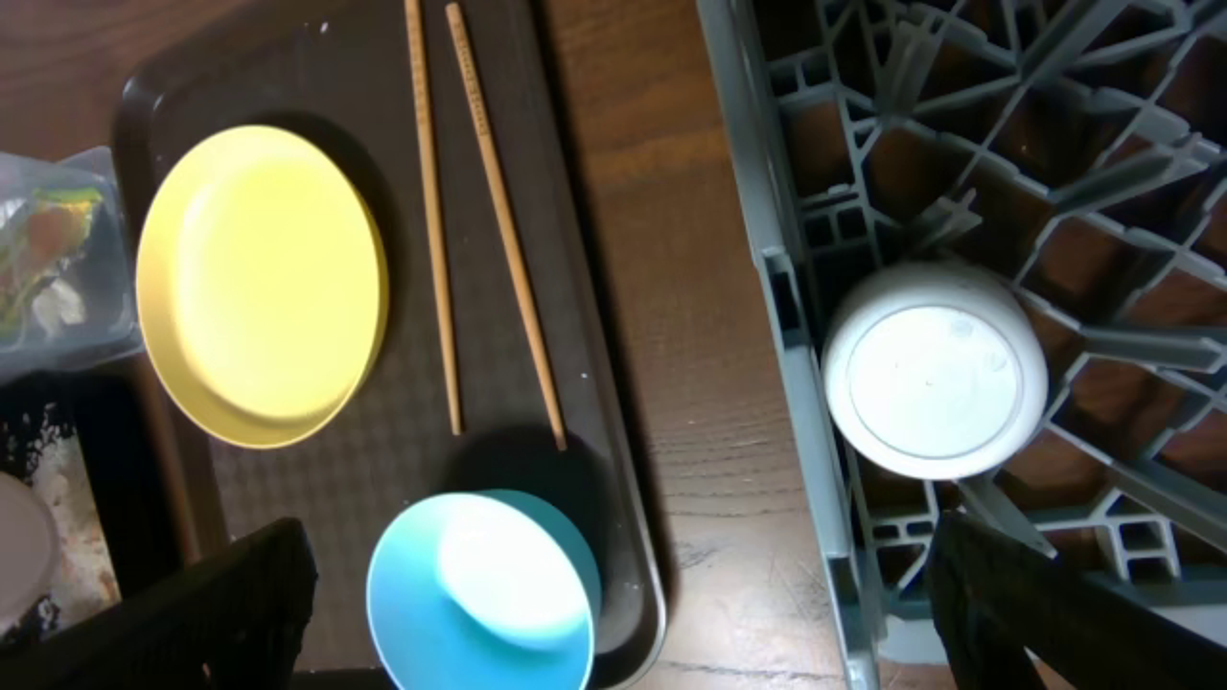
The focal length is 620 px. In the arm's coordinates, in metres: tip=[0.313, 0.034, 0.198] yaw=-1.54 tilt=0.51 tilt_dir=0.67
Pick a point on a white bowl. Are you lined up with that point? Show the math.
White bowl: at (934, 370)
Spot straight below the gripper: (749, 407)
Error right in the picture ≈ 0.061 m
Error up in the picture ≈ 0.025 m
Picture right, in the arm's axes = (cos(yaw), sin(yaw)) = (cos(-1.54), sin(-1.54)) = (0.031, -1.000)
Picture up, in the arm's axes = (-sin(yaw), cos(yaw)) = (1.000, 0.031)
Move = error right * picture right + error up * picture up = 0.061 * (0.031, -1.000) + 0.025 * (1.000, 0.031) = (0.027, -0.060) m
Goal = tip + move = (0.313, 0.034) + (0.027, -0.060) = (0.340, -0.026) m
Distance to move = sqrt(0.027^2 + (-0.060)^2) = 0.066 m
Lined up (within 0.02 m)? 0.066 >= 0.02, so no
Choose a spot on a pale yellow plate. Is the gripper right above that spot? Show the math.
Pale yellow plate: at (261, 271)
Spot straight below the gripper: (749, 407)
Error right in the picture ≈ -0.286 m
Error up in the picture ≈ 0.068 m
Picture right, in the arm's axes = (cos(yaw), sin(yaw)) = (cos(-1.54), sin(-1.54)) = (0.031, -1.000)
Picture up, in the arm's axes = (-sin(yaw), cos(yaw)) = (1.000, 0.031)
Move = error right * picture right + error up * picture up = -0.286 * (0.031, -1.000) + 0.068 * (1.000, 0.031) = (0.059, 0.288) m
Goal = tip + move = (0.313, 0.034) + (0.059, 0.288) = (0.372, 0.322) m
Distance to move = sqrt(0.059^2 + 0.288^2) = 0.294 m
Lined up (within 0.02 m)? 0.294 >= 0.02, so no
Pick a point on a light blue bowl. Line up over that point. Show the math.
Light blue bowl: at (484, 581)
Spot straight below the gripper: (749, 407)
Error right in the picture ≈ -0.139 m
Error up in the picture ≈ -0.103 m
Picture right, in the arm's axes = (cos(yaw), sin(yaw)) = (cos(-1.54), sin(-1.54)) = (0.031, -1.000)
Picture up, in the arm's axes = (-sin(yaw), cos(yaw)) = (1.000, 0.031)
Move = error right * picture right + error up * picture up = -0.139 * (0.031, -1.000) + (-0.103) * (1.000, 0.031) = (-0.107, 0.136) m
Goal = tip + move = (0.313, 0.034) + (-0.107, 0.136) = (0.206, 0.170) m
Distance to move = sqrt((-0.107)^2 + 0.136^2) = 0.173 m
Lined up before the move (within 0.02 m)? 0.173 >= 0.02, so no
